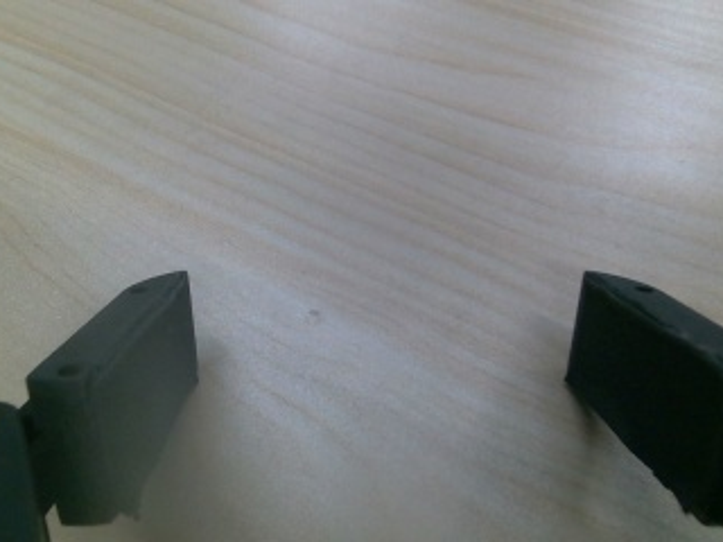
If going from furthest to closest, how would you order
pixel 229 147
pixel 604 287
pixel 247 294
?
pixel 229 147 → pixel 247 294 → pixel 604 287

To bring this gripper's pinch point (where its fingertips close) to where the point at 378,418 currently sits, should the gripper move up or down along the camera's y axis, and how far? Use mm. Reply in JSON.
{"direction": "down", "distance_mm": 21}

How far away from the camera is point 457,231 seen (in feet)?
0.392

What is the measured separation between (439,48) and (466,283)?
0.268 feet

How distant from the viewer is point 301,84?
0.143 metres

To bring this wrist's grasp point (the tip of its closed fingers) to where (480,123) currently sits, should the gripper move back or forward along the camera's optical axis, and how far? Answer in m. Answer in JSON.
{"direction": "forward", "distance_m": 0.025}

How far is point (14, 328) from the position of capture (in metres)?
0.103

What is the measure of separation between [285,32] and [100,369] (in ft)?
0.422

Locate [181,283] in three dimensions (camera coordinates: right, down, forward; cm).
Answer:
(-3.2, 0.2, 8.5)

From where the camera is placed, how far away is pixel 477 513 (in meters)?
0.090

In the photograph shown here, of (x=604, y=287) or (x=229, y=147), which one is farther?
(x=229, y=147)

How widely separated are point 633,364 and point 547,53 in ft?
0.369

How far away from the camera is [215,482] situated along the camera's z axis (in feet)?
0.296

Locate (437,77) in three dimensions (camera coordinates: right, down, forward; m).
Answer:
(0.022, -0.057, 0.146)

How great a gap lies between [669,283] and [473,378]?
0.053 m

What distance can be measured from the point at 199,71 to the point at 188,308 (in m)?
0.090

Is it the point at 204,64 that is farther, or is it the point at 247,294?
the point at 204,64

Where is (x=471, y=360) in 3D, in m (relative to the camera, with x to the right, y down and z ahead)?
(0.023, 0.019, 0.104)

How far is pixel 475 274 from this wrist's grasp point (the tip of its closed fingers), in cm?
2.3

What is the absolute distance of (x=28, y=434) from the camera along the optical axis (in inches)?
2.28

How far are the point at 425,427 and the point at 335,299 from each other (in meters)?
0.033

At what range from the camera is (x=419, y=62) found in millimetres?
149

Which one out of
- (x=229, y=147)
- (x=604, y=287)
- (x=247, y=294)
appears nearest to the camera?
(x=604, y=287)

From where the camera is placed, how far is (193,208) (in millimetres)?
120

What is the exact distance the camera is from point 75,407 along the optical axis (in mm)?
57

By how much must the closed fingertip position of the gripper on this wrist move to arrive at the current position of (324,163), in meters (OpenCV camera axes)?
(-0.014, -0.036, 0.016)

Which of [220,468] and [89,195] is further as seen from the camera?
[89,195]
